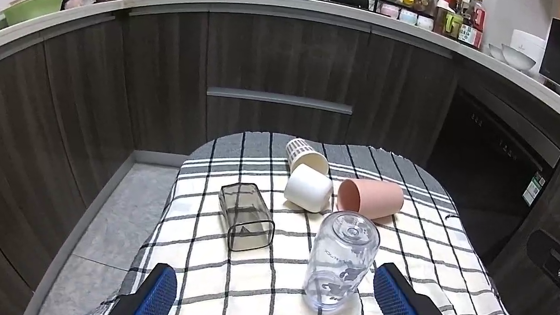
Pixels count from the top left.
Keeping the grey square cup at (245, 217) where it is, which way must the pink cup at (370, 199) be moved to reach it, right or left? Answer: Left.
Which way along the image's horizontal axis does the desk we see dark cabinets at (278, 65) need to go to meet the pink cup at (370, 199)? Reply with left or right. Answer: Right.
So the gripper opens to 5 centimeters. Is the grey square cup at (245, 217) narrow enough for it? Answer: No.
Against the cream cup at (306, 156) as a reference, what is the depth of the desk we see dark cabinets at (278, 65) relative to the camera? Answer farther or closer. Answer: Farther.
does moving the pink cup at (370, 199) to the desk we see dark cabinets at (278, 65) mean bringing it closer to the camera or farther from the camera? Answer: Farther.
For the pink cup at (370, 199) to reach the location of the white cup at (307, 187), what distances along the camera's left/right, up/down and forward/back are needed? I need it in cm. Answer: Left: 10.0 centimeters, up: 1.9 centimeters and forward: 1.4 centimeters.
